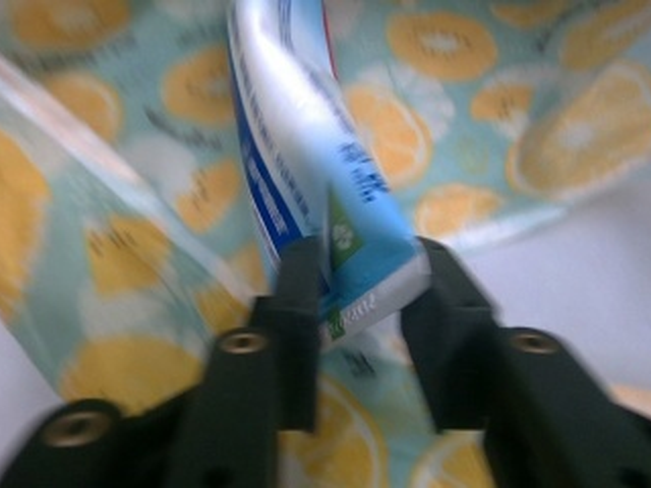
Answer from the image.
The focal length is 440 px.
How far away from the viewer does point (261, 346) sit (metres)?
0.068 m
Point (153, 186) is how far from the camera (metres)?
0.146 m
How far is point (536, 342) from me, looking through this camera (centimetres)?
7.0 cm
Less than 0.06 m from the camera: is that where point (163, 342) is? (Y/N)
N
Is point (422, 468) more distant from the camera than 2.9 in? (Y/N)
Y
